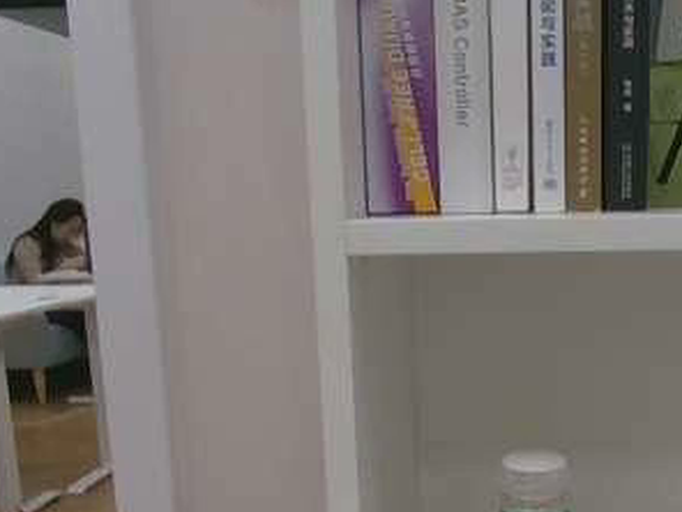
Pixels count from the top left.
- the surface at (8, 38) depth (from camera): 561.1 cm
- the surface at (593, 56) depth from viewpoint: 49.6 cm
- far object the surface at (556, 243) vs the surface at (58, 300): The surface at (58, 300)
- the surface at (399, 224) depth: 47.6 cm
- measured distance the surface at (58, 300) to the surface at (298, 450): 292.6 cm
